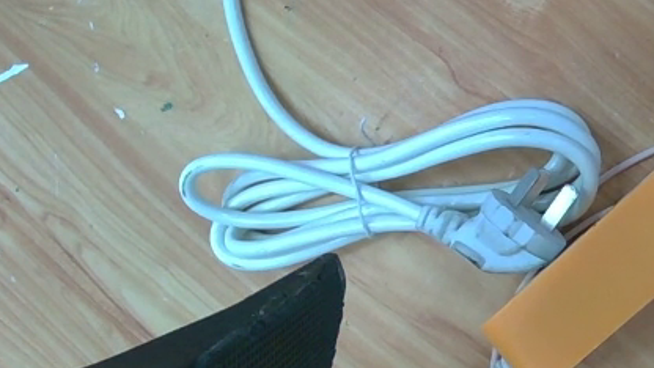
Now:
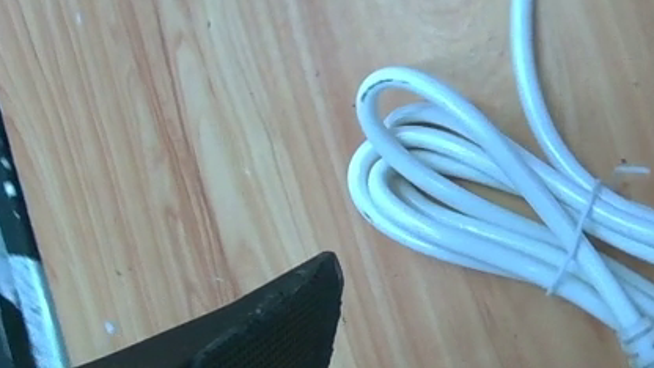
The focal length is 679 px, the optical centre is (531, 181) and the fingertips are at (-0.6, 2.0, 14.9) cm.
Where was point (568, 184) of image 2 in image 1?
[335, 160]
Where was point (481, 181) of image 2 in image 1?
[303, 199]
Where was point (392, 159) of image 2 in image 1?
[235, 222]
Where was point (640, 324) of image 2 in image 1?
[423, 210]
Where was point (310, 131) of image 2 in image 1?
[189, 247]
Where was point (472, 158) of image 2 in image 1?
[284, 188]
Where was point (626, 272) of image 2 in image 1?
[412, 192]
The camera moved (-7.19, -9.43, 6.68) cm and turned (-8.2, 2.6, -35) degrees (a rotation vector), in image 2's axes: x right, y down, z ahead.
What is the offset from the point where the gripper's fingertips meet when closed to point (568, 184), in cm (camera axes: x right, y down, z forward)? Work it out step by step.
Same point in image 1: (335, 160)
Lens distortion: small
Without the rotation = (335, 160) rotated by (8.2, -2.6, 35) degrees = (376, -57)
Parallax in y = -57 − 184 = -241 px
Pixels from centre = -57 − 181 = -238 px
Depth = (focal length × move down − pixels from centre × move ahead) / parallax = (679 × (-9.43) − (-238) × 6.68) / (-241) = (-6402.97 − (-1589.84)) / (-241) = -4813.13 / (-241) = 20.0 cm
Right of the camera = (x − centre x) × depth / focal length = (568 − 531) × 20.0 / 679 = 1.1 cm
Down from the camera = (y − centre y) × depth / focal length = (184 − 181) × 20.0 / 679 = 0.1 cm
From the fingertips = (right, down, depth) − fingertips = (1.1, 0.1, 20.0) − (-0.6, 2.0, 14.9) = (1.7, -1.9, 5.1) cm
Between the fingers? no
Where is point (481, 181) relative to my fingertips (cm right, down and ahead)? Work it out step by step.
Same point in image 1: (303, 199)
Lens distortion: small
Without the rotation = (303, 199) rotated by (8.2, -2.6, 35) degrees = (327, -42)
Parallax in y = -42 − 181 = -223 px
Pixels from centre = -42 − 181 = -223 px
Depth = (focal length × move down − pixels from centre × move ahead) / parallax = (679 × (-9.43) − (-223) × 6.68) / (-223) = (-6402.97 − (-1489.64)) / (-223) = -4913.33 / (-223) = 22.0 cm
Right of the camera = (x − centre x) × depth / focal length = (481 − 531) × 22.0 / 679 = -1.6 cm
Down from the camera = (y − centre y) × depth / focal length = (181 − 181) × 22.0 / 679 = 0.0 cm
From the fingertips = (right, down, depth) − fingertips = (-1.6, 0.0, 22.0) − (-0.6, 2.0, 14.9) = (-1.0, -2.0, 7.1) cm
Between the fingers? no
